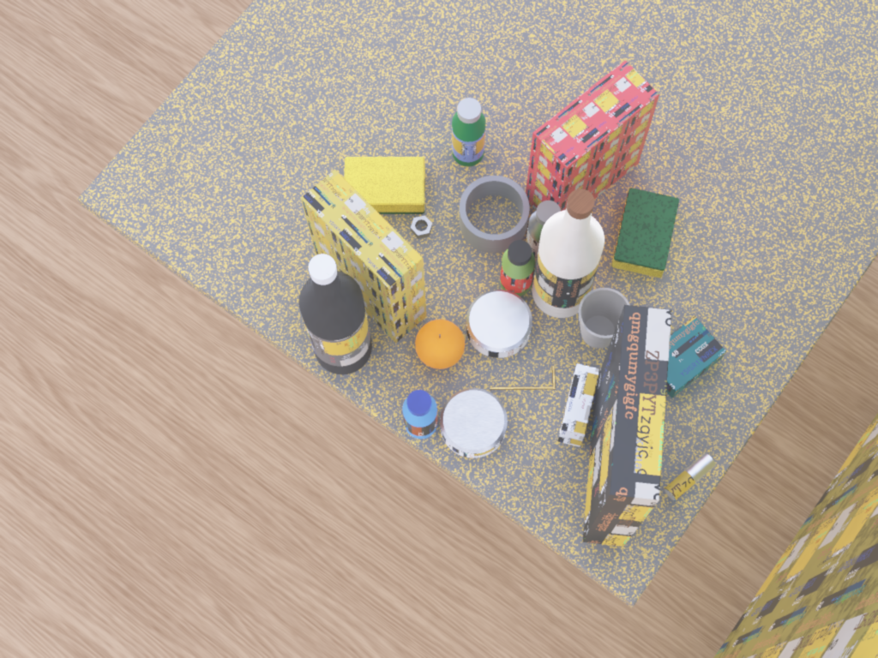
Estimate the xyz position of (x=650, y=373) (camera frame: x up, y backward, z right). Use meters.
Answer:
(-0.047, -1.457, 0.224)

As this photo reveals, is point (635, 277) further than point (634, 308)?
Yes

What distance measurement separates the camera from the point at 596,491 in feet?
5.215

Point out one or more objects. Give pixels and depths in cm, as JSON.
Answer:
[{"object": "hex key", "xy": [532, 387], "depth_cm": 177.5}, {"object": "nut", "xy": [421, 220], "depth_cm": 184.0}]

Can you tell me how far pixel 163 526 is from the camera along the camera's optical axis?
2.491m

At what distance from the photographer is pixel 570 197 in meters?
1.533

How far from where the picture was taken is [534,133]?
1.664 m

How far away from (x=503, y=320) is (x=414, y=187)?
0.220m

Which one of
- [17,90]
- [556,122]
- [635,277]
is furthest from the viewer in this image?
[17,90]

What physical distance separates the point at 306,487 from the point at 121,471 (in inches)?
13.46

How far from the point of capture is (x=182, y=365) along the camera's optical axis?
8.474 feet

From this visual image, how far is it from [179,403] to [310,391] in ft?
0.802

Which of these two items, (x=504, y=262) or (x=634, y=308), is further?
(x=504, y=262)

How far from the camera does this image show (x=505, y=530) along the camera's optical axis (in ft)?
8.144

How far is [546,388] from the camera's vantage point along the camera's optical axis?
1774mm

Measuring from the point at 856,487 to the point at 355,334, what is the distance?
932 millimetres

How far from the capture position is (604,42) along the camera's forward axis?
6.330ft

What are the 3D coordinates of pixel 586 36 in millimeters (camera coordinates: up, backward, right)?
(411, -1933, 208)
